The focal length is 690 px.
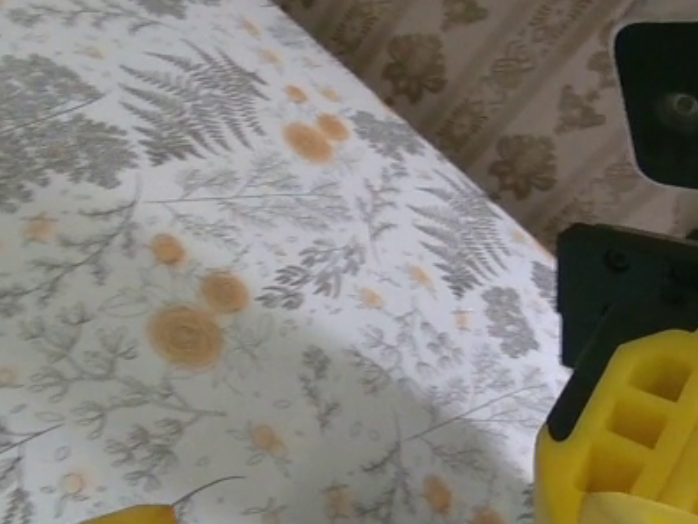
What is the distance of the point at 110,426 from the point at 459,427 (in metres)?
0.212

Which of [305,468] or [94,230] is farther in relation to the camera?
[94,230]

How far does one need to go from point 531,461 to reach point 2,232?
0.335 metres

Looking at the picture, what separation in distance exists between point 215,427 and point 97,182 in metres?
0.157

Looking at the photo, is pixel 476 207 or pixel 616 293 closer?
pixel 616 293

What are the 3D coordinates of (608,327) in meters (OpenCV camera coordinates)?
(0.056, 0.014, 0.145)

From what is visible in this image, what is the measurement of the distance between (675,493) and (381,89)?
0.608 m

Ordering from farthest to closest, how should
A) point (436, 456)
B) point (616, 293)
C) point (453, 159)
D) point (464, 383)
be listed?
point (453, 159), point (464, 383), point (436, 456), point (616, 293)

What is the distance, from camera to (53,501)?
0.894 ft

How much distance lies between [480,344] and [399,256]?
86 millimetres

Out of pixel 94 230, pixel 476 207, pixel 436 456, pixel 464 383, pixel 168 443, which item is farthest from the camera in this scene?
pixel 476 207

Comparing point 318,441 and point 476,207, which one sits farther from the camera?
point 476,207

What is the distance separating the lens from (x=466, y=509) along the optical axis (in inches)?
15.07

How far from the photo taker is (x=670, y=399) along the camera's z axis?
0.134 meters

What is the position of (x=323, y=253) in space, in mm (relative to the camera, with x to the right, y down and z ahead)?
(-17, -6, 455)

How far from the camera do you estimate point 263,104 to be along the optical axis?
523 millimetres

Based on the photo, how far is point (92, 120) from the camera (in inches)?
16.39

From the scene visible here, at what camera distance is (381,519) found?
1.145 feet

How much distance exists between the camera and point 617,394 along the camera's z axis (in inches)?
5.23

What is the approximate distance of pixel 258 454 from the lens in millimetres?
335

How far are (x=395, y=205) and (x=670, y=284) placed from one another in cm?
38.3

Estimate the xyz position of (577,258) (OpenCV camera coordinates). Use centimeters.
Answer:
(5.8, -0.1, 17.2)

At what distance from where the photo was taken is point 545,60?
604 millimetres
